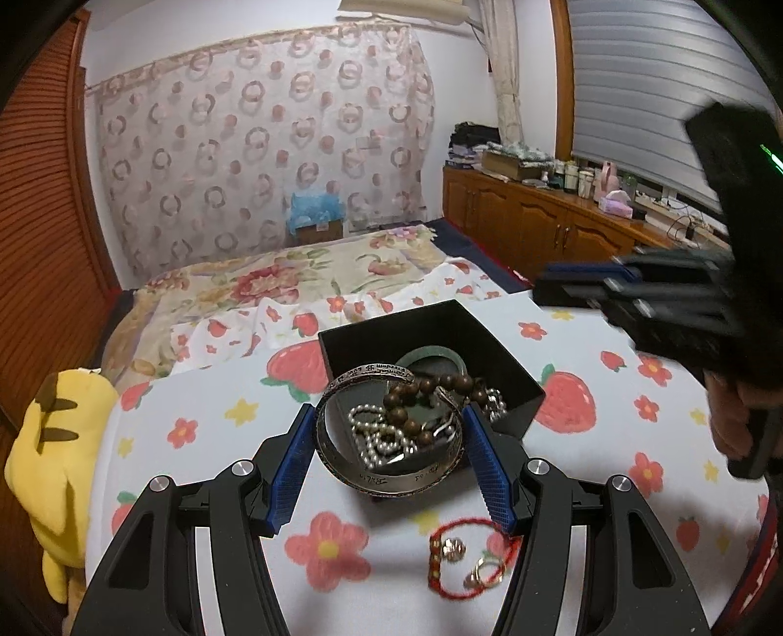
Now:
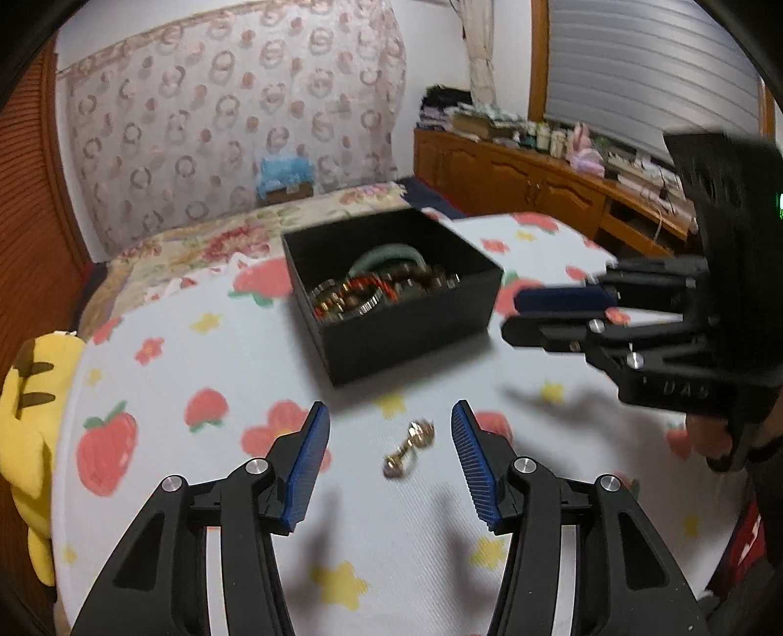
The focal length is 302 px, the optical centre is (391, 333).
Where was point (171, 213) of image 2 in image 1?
[200, 243]
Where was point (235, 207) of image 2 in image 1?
[265, 241]
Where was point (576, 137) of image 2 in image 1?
[604, 176]
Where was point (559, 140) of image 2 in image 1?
[587, 180]
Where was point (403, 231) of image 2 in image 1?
[443, 331]
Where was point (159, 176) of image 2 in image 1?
[188, 204]
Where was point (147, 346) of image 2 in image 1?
[179, 427]
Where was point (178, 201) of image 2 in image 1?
[208, 231]
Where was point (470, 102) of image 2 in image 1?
[499, 140]
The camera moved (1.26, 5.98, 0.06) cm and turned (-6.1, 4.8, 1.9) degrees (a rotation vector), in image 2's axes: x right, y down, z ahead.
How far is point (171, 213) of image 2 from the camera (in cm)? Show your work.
Match in image 1: (200, 243)
Lens distortion: too large to triangulate
Depth by eye ~ 146.4 cm
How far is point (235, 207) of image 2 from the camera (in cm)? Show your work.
Match in image 1: (265, 241)
Lens distortion: too large to triangulate
Depth by eye ~ 169.5 cm
